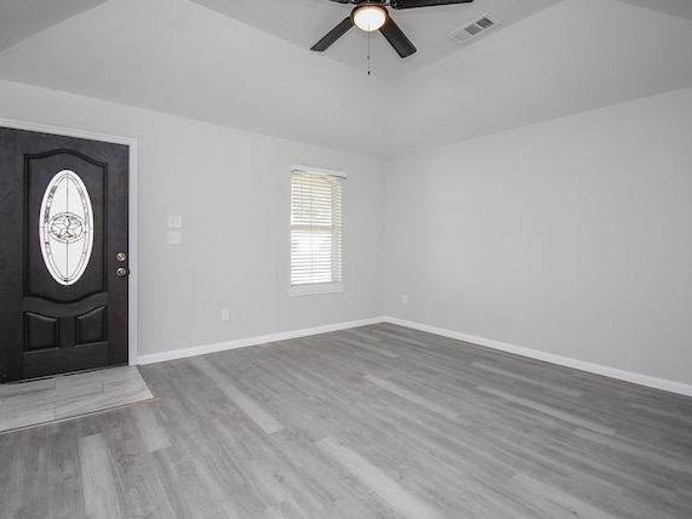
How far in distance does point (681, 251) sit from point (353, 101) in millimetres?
3570

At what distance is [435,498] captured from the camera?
1.72 meters

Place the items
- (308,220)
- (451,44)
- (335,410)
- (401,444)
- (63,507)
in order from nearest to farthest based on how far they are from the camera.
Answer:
(63,507), (401,444), (335,410), (451,44), (308,220)

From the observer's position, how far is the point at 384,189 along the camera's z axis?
581 centimetres

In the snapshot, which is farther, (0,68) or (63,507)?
(0,68)

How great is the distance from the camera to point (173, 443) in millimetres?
2190

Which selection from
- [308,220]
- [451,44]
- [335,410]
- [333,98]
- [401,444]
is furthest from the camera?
[308,220]

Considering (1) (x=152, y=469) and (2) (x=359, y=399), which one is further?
(2) (x=359, y=399)

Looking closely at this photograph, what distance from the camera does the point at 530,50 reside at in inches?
121

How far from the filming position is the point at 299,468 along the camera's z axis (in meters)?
1.94

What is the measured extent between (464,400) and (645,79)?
3.14 meters

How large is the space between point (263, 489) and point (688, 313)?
3.67 meters

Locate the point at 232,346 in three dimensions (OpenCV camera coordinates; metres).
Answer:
(-1.36, 1.04, 4.20)

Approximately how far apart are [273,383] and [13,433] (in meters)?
1.74

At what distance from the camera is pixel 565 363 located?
371cm

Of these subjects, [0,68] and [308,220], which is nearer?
[0,68]

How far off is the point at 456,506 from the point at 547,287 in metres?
2.93

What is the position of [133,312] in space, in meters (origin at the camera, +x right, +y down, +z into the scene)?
(-2.16, 0.54, 3.58)

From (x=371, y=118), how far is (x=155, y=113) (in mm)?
2513

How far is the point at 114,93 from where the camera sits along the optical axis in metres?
3.31

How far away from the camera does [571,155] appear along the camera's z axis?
367cm

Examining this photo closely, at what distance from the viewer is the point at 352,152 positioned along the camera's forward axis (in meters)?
5.29

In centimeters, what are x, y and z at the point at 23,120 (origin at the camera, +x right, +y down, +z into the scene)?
(-281, -121, 306)
